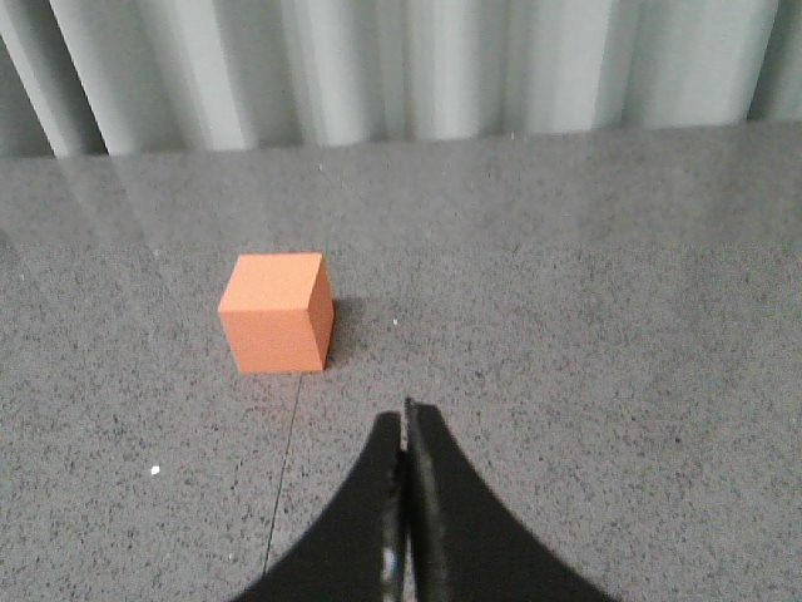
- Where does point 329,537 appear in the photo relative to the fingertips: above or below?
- Point 329,537 appears below the fingertips in the photo.
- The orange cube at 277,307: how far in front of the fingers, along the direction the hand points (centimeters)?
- 27.1 centimeters or so.
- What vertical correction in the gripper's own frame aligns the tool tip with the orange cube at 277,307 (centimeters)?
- It's 8.2 centimeters down in the gripper's frame.
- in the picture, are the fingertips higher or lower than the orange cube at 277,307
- In the picture, the fingertips appear lower than the orange cube at 277,307.
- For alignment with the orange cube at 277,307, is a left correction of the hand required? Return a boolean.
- true
